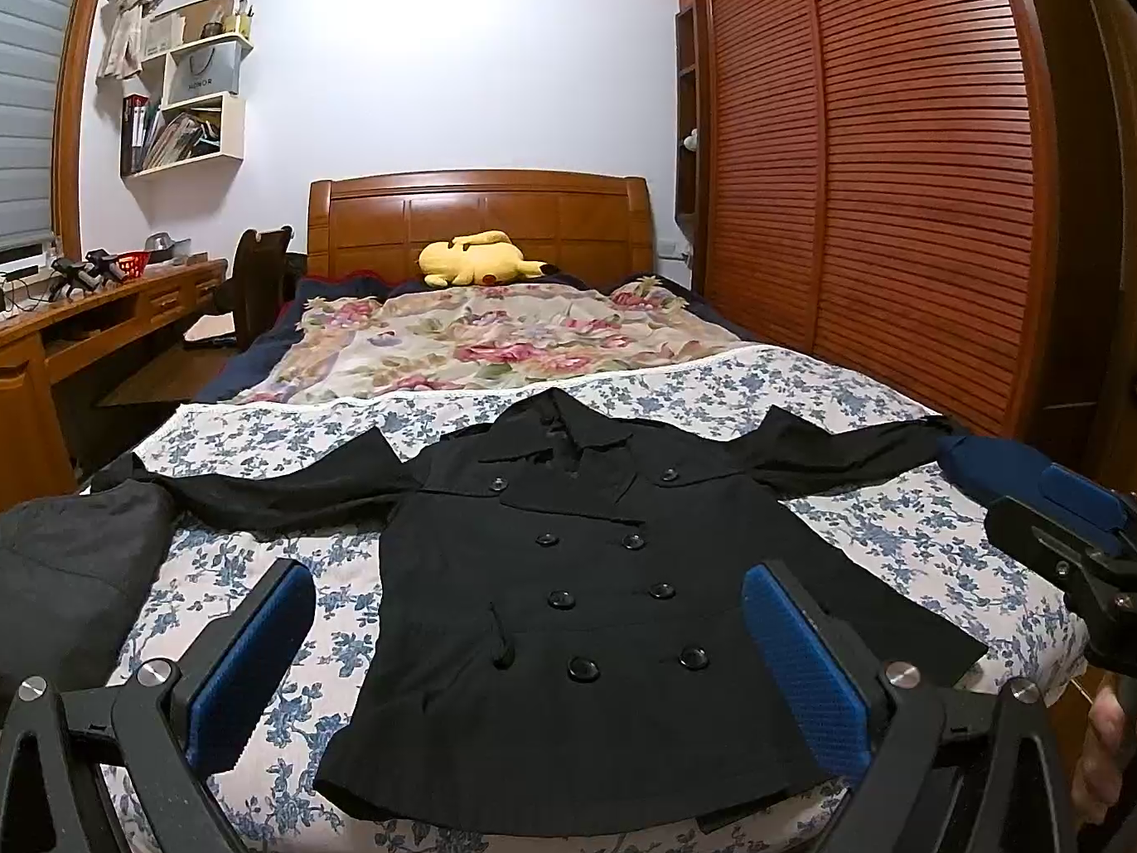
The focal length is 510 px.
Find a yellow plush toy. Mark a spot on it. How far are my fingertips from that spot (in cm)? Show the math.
Where the fingertips would meet: at (527, 558), depth ≈ 13.1 cm
Yellow plush toy: at (486, 256), depth ≈ 179.4 cm
Forward = object depth - fingertip depth = 179.4 - 13.1 = 166.3 cm
Right of the fingertips ≈ -15.1 cm
Down from the fingertips ≈ -64.7 cm
Distance = √(forward² + right² + down²) = √(166.3² + (-15.1)² + (-64.7)²) = 179.1 cm
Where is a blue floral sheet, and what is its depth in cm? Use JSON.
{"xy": [910, 530], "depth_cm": 48.3}
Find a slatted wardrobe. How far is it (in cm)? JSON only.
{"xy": [887, 114], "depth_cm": 76.8}
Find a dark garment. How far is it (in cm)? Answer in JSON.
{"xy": [569, 671], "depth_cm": 32.2}
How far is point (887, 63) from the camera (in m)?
0.706
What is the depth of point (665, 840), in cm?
21.7
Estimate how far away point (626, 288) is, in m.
1.859
